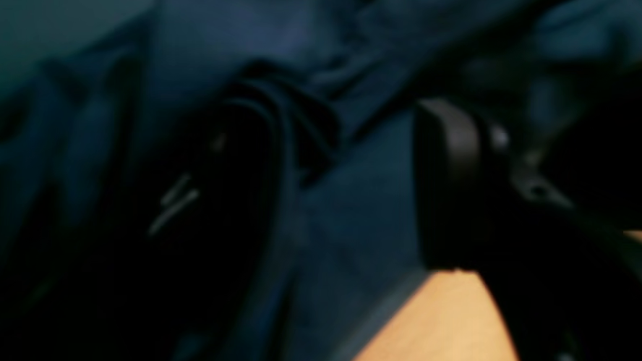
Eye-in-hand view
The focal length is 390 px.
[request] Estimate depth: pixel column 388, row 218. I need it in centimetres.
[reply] 17.8 cm, roughly.
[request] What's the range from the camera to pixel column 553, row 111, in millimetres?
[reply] The depth is 201 mm.
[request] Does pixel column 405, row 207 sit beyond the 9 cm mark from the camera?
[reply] yes
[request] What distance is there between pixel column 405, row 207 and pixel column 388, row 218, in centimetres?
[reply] My estimate is 0.9 cm.
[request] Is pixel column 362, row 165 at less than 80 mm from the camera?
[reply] no
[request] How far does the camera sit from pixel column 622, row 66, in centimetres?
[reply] Roughly 21.1 cm.
